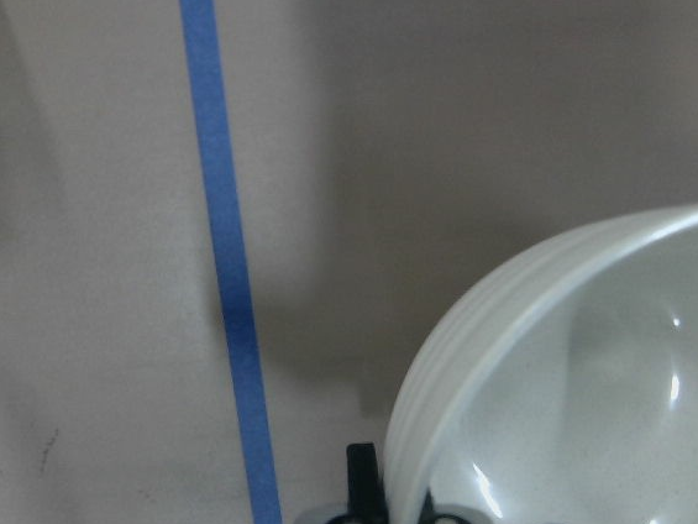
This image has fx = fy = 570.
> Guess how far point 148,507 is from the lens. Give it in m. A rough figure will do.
~0.20m.
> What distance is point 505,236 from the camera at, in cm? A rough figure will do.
~19cm.
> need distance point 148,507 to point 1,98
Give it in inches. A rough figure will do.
~6in.
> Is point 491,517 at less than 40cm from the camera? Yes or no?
Yes.
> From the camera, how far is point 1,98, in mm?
~172mm.
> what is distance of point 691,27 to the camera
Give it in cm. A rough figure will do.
~19cm.
